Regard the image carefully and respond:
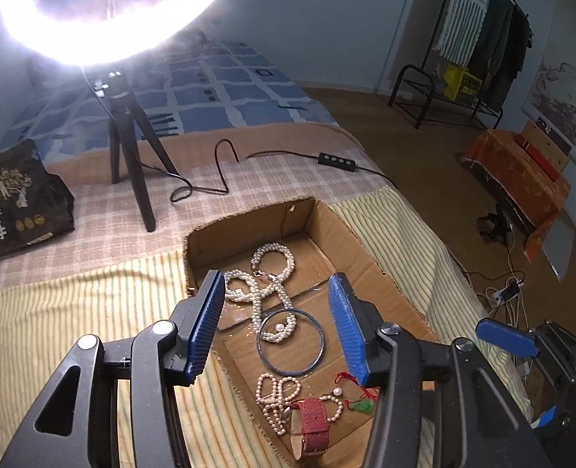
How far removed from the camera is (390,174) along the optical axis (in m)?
1.12

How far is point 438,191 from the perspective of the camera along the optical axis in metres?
1.12

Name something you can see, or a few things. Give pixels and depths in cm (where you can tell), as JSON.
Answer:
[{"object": "long pearl necklace", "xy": [260, 287]}, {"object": "shallow cardboard box", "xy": [376, 278], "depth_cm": 26.9}, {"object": "tripod", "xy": [129, 146], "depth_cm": 25.7}, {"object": "metal bangle", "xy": [318, 338]}, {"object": "red-strap watch", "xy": [311, 423], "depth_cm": 15.8}, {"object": "black printed bag", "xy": [1, 202]}]

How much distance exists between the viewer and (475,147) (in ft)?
4.05

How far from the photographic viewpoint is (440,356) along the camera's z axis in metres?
0.07

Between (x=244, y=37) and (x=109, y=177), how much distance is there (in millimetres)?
1368

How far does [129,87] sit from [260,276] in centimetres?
26.8

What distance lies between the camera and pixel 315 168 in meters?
0.45

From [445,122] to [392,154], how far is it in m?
1.14

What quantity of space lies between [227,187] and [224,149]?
0.10 m

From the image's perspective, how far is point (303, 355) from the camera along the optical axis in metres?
0.25

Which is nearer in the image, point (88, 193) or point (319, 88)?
point (88, 193)

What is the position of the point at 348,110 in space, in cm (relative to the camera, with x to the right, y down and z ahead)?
(39.1, -76.4, 149.2)

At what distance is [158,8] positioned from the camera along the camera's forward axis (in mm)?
156

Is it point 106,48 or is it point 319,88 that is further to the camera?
point 319,88

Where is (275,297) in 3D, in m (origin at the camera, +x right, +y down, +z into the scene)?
(-0.013, 0.069, 0.279)

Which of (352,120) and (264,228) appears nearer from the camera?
(264,228)

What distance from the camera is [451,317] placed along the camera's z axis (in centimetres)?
30.5
